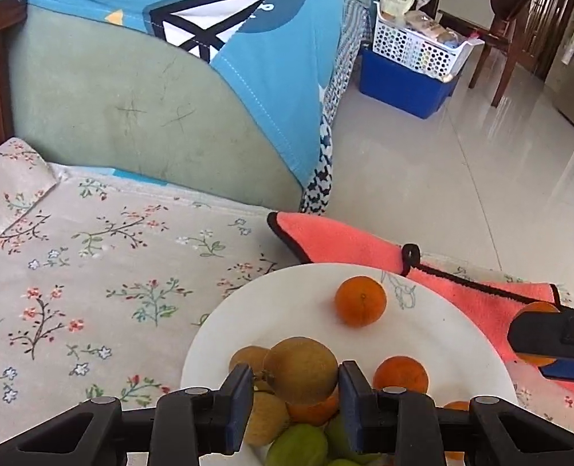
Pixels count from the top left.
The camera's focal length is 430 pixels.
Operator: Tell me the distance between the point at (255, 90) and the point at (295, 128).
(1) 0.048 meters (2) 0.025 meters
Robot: 1
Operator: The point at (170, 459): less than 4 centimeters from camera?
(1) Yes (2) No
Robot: 2
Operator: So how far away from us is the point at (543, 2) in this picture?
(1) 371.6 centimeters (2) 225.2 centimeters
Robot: 1
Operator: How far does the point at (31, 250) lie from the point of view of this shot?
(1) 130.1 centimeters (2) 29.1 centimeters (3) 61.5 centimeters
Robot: 2
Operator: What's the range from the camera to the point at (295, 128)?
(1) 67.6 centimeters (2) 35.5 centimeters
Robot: 2
